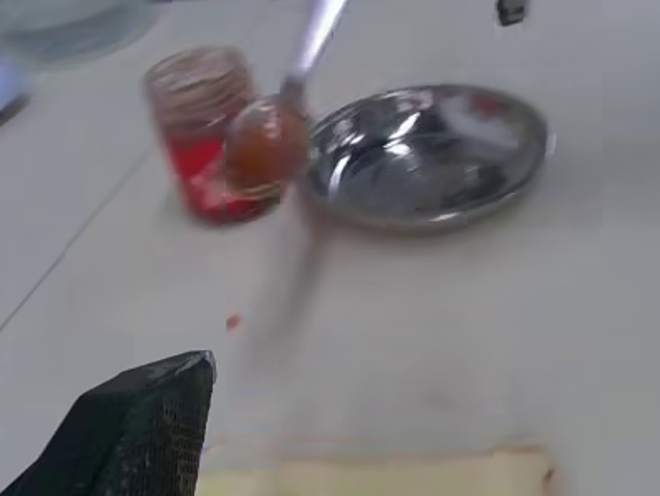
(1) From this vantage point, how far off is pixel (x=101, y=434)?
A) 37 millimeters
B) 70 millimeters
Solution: B
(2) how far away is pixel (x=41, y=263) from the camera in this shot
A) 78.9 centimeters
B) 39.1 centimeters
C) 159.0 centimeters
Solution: B
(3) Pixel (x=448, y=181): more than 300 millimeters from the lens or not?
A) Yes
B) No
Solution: A
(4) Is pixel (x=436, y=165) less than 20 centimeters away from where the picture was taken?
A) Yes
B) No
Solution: B
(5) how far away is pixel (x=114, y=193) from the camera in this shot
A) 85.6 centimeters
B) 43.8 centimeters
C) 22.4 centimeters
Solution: B
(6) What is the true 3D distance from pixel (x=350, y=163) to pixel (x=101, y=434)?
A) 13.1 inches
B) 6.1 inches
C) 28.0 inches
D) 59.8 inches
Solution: A
